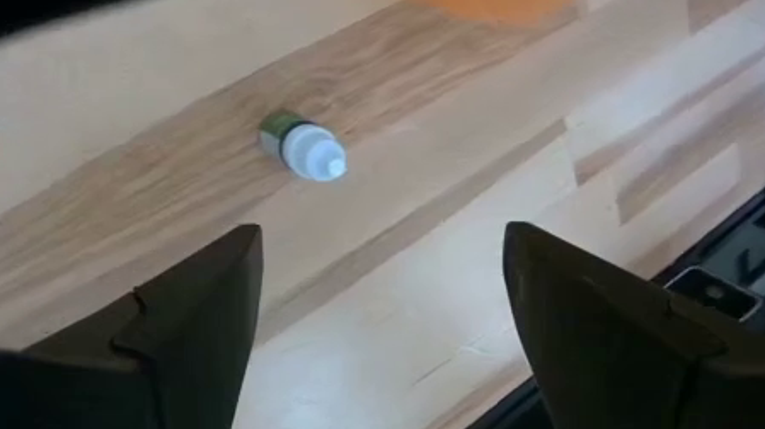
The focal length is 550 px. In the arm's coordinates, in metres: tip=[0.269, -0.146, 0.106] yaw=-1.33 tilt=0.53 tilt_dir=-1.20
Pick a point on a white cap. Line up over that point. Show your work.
White cap: at (312, 152)
Where the gripper would land: (212, 135)
Error right in the image ≈ 0.021 m
Error up in the image ≈ 0.000 m
Image right, in the arm's axes = (cos(yaw), sin(yaw)) = (cos(-1.33), sin(-1.33)) = (0.238, -0.971)
Image up, in the arm's axes = (-sin(yaw), cos(yaw)) = (0.971, 0.238)
Move = error right × image right + error up × image up = 0.021 × (0.238, -0.971) + 0.000 × (0.971, 0.238) = (0.005, -0.020) m
New position = tip + move = (0.269, -0.146) + (0.005, -0.020) = (0.274, -0.166) m
Length of the move = √(0.005² + (-0.020)²) = 0.021 m
Lined up before the move (within 0.02 m)? 0.021 ≥ 0.02, so no
